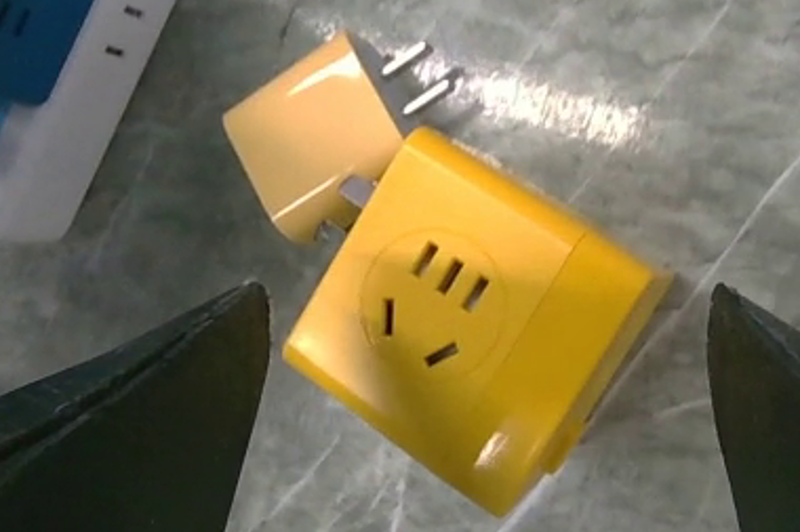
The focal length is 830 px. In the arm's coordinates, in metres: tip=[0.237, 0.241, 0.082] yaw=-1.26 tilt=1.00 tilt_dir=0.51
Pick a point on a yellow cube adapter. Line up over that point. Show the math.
Yellow cube adapter: at (470, 322)
Where the gripper would land: (508, 308)
Error right in the picture ≈ -0.008 m
Error up in the picture ≈ -0.004 m
Picture right, in the arm's axes = (cos(yaw), sin(yaw)) = (cos(-1.26), sin(-1.26)) = (0.306, -0.952)
Picture up, in the arm's axes = (-sin(yaw), cos(yaw)) = (0.952, 0.306)
Move = error right × picture right + error up × picture up = -0.008 × (0.306, -0.952) + (-0.004) × (0.952, 0.306) = (-0.006, 0.006) m
New position = tip + move = (0.237, 0.241) + (-0.006, 0.006) = (0.231, 0.247) m
Distance to move = √((-0.006)² + 0.006²) = 0.008 m
Lined up already (within 0.02 m)? 0.008 < 0.02, so yes
